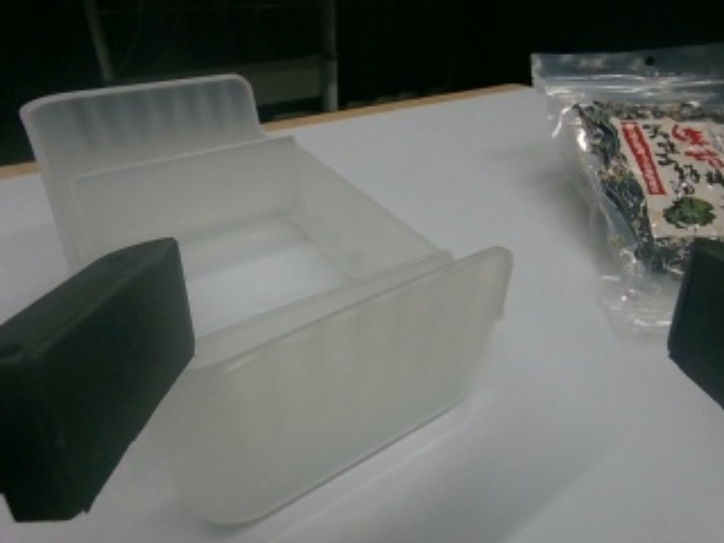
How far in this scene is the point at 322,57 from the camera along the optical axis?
1813 mm

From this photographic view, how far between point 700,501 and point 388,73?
2.528m

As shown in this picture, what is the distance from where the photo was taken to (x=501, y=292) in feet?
0.580

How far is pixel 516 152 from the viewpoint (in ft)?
1.541

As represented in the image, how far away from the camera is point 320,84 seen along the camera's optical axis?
1.888 metres

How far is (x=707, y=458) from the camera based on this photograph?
199 mm

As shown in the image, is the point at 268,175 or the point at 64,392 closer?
the point at 64,392

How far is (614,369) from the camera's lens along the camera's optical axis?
0.240 meters

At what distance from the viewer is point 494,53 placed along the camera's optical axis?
4.622 ft

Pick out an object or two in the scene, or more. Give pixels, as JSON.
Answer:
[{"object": "translucent plastic box", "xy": [292, 306]}]

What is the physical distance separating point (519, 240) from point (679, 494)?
0.189 m

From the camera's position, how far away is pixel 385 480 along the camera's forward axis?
0.191 m

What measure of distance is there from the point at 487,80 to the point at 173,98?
135.9 centimetres

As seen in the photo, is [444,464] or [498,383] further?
[498,383]

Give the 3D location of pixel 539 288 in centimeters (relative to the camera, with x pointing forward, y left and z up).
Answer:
(29.3, -10.9, -1.0)

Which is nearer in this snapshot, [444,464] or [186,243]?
[444,464]

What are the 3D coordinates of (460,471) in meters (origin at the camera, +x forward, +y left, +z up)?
(0.194, -0.040, -0.080)

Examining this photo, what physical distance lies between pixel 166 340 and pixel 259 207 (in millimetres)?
254
